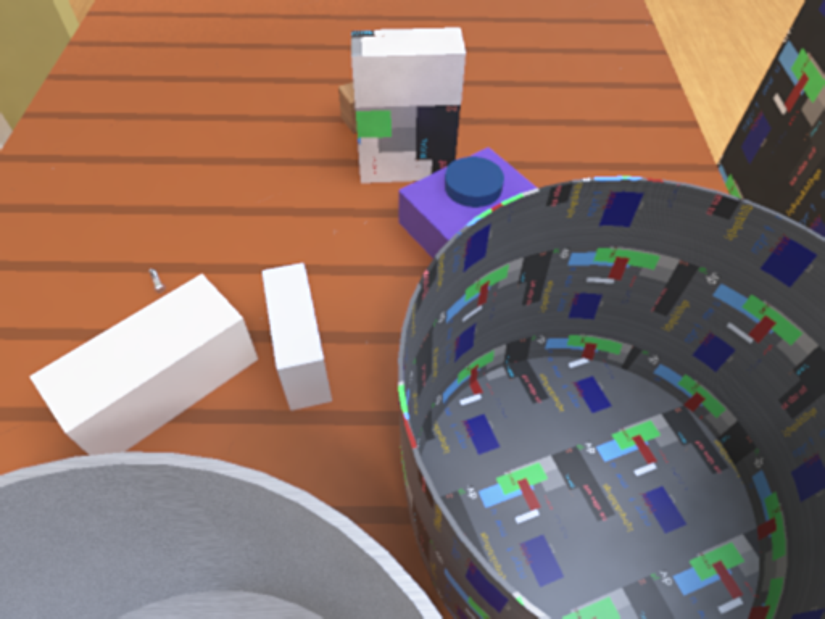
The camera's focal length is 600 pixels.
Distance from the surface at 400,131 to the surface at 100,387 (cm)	24.9
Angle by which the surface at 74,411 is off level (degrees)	0
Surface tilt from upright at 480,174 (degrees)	90
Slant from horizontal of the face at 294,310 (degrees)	0
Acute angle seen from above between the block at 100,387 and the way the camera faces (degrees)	46
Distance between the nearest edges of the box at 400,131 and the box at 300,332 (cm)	12.2
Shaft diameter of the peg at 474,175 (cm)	3.9
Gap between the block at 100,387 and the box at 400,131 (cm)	15.0
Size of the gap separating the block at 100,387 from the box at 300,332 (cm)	1.4
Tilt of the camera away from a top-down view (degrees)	36
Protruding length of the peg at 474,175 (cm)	1.0
